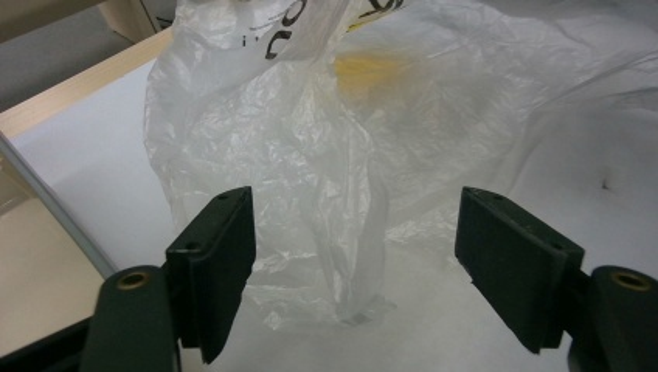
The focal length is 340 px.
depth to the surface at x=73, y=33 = 1.894 m
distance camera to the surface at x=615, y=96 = 0.312 m
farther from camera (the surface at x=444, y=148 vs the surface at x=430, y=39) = the surface at x=430, y=39
